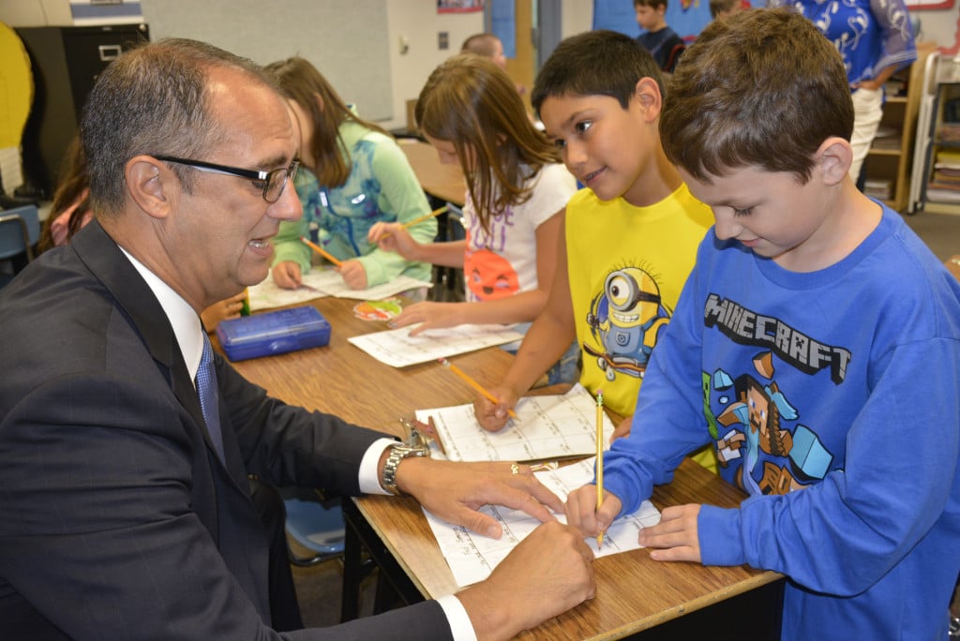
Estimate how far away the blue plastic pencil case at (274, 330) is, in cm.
198.9
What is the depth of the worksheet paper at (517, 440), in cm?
150.9
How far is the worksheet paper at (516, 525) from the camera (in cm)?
118.8
